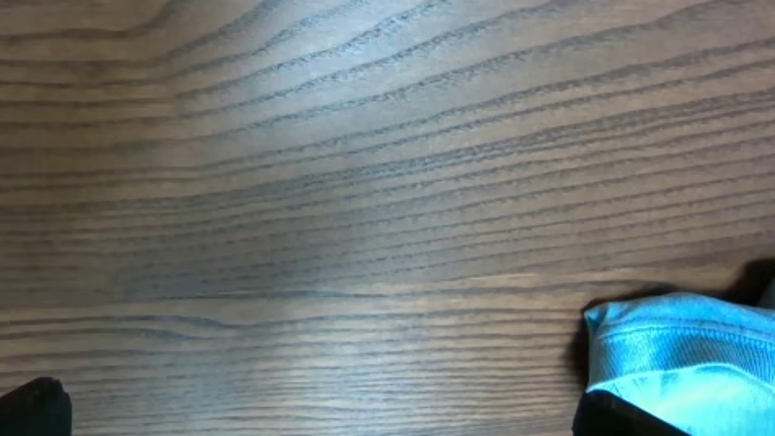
Input: What about the cloth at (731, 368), within 10 cm of the jaw tips? Yes or no?
Output: no
